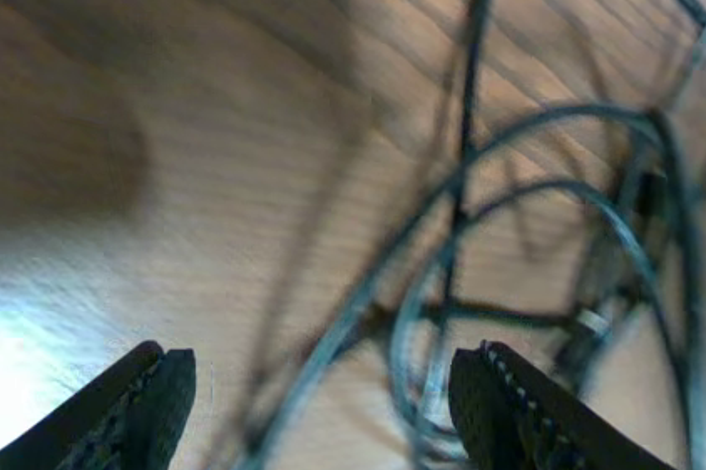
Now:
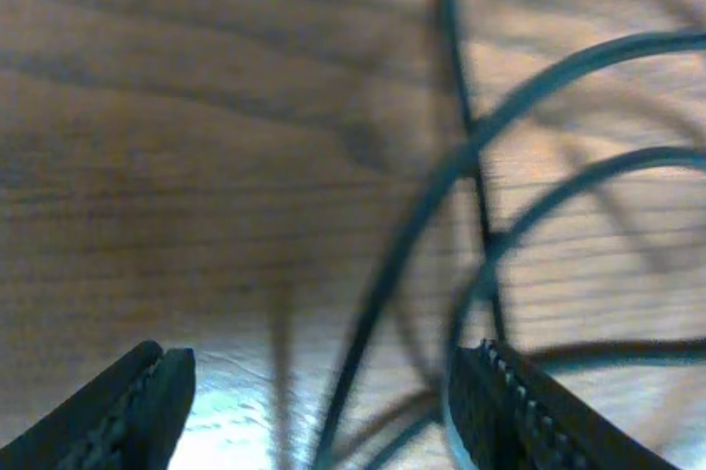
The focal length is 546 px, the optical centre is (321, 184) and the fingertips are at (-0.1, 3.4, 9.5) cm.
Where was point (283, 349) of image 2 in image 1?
[287, 259]
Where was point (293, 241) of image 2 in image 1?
[318, 178]
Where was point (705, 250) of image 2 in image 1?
[556, 252]
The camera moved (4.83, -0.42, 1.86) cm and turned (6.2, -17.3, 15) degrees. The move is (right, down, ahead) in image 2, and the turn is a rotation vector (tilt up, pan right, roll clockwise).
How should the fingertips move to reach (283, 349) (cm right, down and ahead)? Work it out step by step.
In image 1: (287, 259)
Lens distortion: small
Corrected for the turn = (287, 259) rotated by (-6.2, 17.3, -15) degrees = (484, 308)
Parallax in x = 484 - 283 = 201 px
Pixels from centre = 484 - 321 = 163 px
Depth = (focal length * move right - pixels from centre * move ahead) / parallax = (546 * 4.83 - 163 * 1.86) / 201 = (2637.18 - 303.18) / 201 = 2334 / 201 = 11.6 cm
Right of the camera = (x - centre x) * depth / focal length = (283 - 321) * 11.6 / 546 = -0.8 cm
Down from the camera = (y - centre y) * depth / focal length = (349 - 184) * 11.6 / 546 = 3.5 cm
Offset = (right, down, depth) - fingertips = (-0.8, 3.5, 11.6) - (-0.1, 3.4, 9.5) = (-0.7, 0.1, 2.1) cm
If I closed now, would that point be between the fingertips? no
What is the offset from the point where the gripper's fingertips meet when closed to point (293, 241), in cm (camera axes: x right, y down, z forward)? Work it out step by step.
In image 1: (318, 178)
Lens distortion: small
Corrected for the turn = (318, 178) rotated by (-6.2, 17.3, -15) degrees = (493, 217)
Parallax in x = 493 - 293 = 200 px
Pixels from centre = 493 - 321 = 172 px
Depth = (focal length * move right - pixels from centre * move ahead) / parallax = (546 * 4.83 - 172 * 1.86) / 200 = (2637.18 - 319.92) / 200 = 2317.26 / 200 = 11.6 cm
Right of the camera = (x - centre x) * depth / focal length = (293 - 321) * 11.6 / 546 = -0.6 cm
Down from the camera = (y - centre y) * depth / focal length = (241 - 184) * 11.6 / 546 = 1.2 cm
Offset = (right, down, depth) - fingertips = (-0.6, 1.2, 11.6) - (-0.1, 3.4, 9.5) = (-0.5, -2.2, 2.1) cm
If I closed now, would that point be between the fingertips? no
